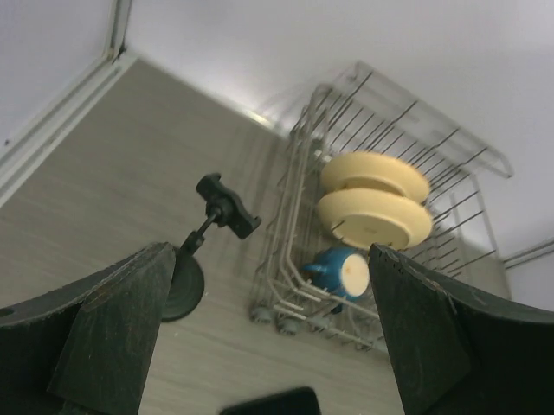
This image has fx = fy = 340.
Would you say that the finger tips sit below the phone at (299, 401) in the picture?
No.

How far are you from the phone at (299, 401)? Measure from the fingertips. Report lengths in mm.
My estimate: 421 millimeters.

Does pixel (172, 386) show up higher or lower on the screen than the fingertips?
In the picture, pixel (172, 386) appears lower than the fingertips.

